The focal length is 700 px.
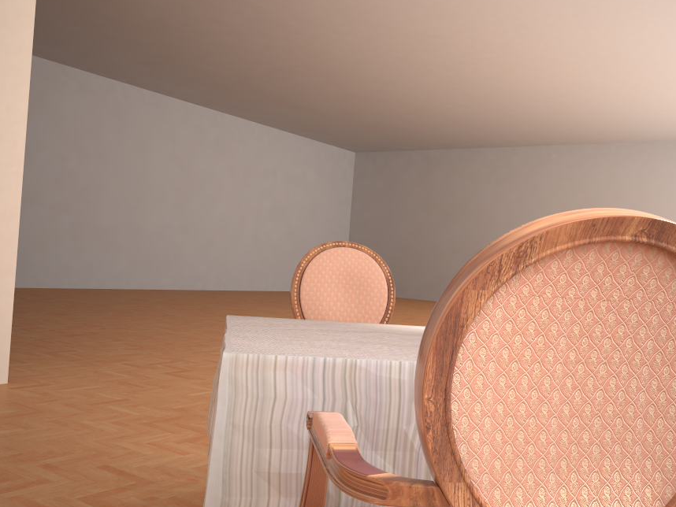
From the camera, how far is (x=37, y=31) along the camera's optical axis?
1079 centimetres

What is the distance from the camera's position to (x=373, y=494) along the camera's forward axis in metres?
0.80

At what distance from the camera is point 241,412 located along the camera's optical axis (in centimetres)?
124

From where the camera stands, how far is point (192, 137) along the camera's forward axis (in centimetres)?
1516

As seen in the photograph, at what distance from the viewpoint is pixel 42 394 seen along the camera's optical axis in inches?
154

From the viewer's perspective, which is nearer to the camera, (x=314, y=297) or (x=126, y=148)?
(x=314, y=297)

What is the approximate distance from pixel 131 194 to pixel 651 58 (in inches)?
380

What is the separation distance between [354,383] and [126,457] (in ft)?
6.23

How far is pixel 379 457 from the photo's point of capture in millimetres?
1278

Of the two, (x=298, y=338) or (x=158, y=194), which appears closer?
(x=298, y=338)

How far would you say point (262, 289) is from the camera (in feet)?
56.4

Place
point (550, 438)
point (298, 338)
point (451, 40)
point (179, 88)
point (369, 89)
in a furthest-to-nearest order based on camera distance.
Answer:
point (179, 88)
point (369, 89)
point (451, 40)
point (298, 338)
point (550, 438)

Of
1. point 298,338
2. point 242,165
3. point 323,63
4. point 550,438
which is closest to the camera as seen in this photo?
point 550,438

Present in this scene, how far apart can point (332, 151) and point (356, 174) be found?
1.15 metres

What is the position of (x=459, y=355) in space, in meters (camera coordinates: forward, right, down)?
(0.74, 0.13, 0.11)

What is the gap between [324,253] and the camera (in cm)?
255

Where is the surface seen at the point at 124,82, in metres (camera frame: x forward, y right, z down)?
(13.66, -4.10, -3.30)

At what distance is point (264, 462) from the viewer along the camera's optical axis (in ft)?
4.08

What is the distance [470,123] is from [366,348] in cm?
1405

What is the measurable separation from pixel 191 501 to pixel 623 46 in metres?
8.84

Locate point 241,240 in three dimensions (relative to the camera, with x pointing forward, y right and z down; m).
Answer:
(16.51, -2.26, -0.30)

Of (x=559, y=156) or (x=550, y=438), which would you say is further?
(x=559, y=156)

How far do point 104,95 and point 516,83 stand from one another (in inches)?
299
